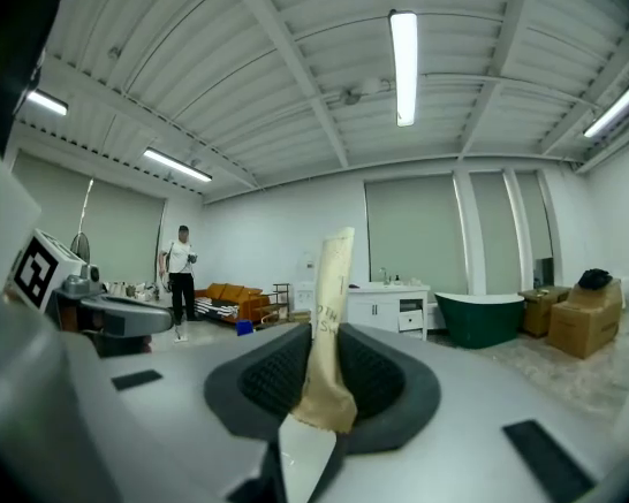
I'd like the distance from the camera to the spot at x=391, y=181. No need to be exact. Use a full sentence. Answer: The distance between the lens and the spot at x=391, y=181 is 2.7 m.
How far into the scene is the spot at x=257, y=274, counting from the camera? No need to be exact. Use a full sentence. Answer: The camera is separated from the spot at x=257, y=274 by 3.4 m.
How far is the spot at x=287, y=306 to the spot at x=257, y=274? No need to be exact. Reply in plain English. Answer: Straight-line distance, the spot at x=287, y=306 to the spot at x=257, y=274: 0.9 m.
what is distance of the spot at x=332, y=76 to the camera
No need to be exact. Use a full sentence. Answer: Measured from the camera, the spot at x=332, y=76 is 1.2 m away.
